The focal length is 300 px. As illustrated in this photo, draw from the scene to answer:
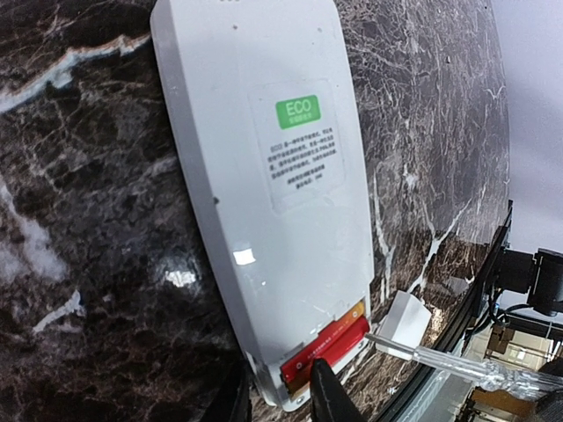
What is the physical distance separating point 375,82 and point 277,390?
129 mm

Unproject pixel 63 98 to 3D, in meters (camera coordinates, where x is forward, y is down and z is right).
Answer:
(0.052, -0.025, -0.046)

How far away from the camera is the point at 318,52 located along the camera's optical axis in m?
0.073

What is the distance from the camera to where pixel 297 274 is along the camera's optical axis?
8.0 cm

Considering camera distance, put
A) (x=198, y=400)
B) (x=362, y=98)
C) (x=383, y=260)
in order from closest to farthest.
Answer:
(x=198, y=400) < (x=362, y=98) < (x=383, y=260)

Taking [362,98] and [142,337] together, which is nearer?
[142,337]

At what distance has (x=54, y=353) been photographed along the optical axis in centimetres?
5.6

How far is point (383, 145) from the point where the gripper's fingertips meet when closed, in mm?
104

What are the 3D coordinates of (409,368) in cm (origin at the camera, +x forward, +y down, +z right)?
(20.4, 12.6, 10.9)

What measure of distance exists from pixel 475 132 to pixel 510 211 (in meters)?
0.381

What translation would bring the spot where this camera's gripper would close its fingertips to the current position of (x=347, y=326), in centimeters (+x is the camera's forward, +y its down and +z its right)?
(1.3, -1.1, 2.5)

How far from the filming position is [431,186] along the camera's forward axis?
0.566 feet

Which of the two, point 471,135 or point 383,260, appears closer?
point 383,260

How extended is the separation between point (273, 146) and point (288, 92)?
0.046ft

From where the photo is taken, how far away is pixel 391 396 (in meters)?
0.193

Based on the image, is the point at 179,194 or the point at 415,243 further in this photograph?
the point at 415,243

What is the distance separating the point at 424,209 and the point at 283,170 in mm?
132

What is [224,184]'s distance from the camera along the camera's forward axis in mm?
62

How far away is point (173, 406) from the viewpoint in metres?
0.079

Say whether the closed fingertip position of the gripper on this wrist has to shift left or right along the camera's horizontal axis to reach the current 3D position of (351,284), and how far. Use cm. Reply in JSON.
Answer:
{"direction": "right", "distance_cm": 2.4}

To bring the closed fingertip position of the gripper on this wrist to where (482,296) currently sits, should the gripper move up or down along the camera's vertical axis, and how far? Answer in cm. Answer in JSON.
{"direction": "down", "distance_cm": 5.9}

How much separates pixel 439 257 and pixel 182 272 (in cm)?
19.3

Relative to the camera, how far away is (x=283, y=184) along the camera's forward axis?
7.2cm

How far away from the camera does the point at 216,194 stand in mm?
62

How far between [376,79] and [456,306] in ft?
0.857

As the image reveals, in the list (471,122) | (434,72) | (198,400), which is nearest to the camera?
(198,400)

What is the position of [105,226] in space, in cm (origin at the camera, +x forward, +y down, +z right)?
(6.3, 0.3, -3.9)
